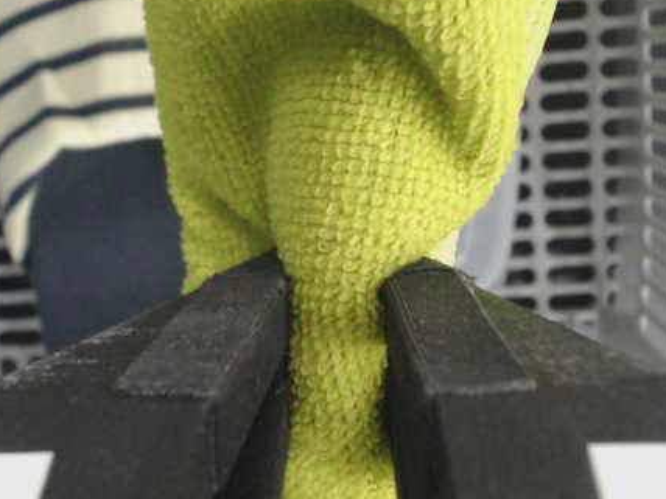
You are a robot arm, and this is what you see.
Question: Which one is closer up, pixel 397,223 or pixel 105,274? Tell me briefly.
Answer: It looks like pixel 397,223 is nearer.

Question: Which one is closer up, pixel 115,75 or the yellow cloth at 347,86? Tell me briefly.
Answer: It looks like the yellow cloth at 347,86 is nearer.

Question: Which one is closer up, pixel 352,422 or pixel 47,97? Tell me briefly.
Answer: It looks like pixel 352,422 is nearer.

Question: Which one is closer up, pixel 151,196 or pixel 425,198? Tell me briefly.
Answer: It looks like pixel 425,198 is nearer.

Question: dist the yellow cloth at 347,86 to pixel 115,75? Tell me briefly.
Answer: My estimate is 8.3 inches.

